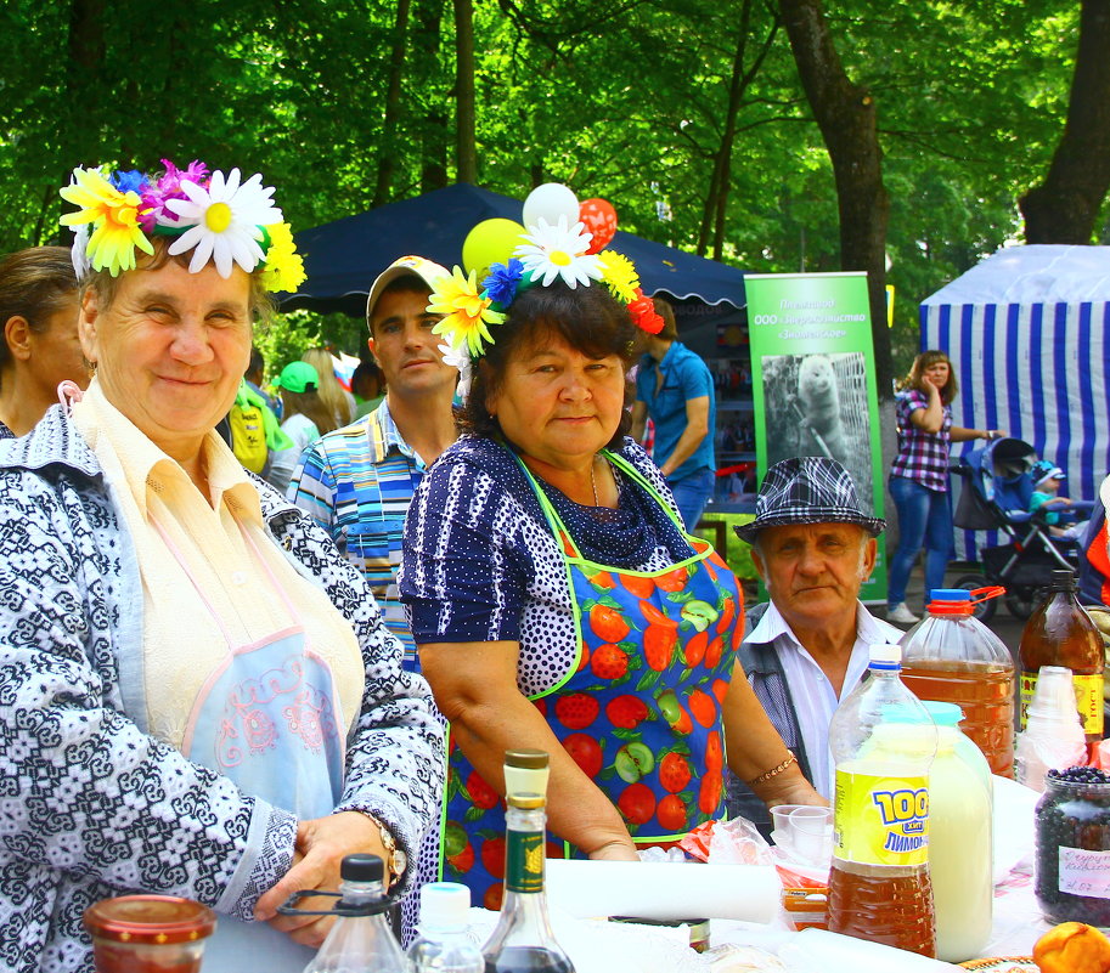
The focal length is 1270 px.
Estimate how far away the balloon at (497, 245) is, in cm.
291.2
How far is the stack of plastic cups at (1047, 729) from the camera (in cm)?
298.8
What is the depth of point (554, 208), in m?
3.107
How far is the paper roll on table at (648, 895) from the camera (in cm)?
185.1
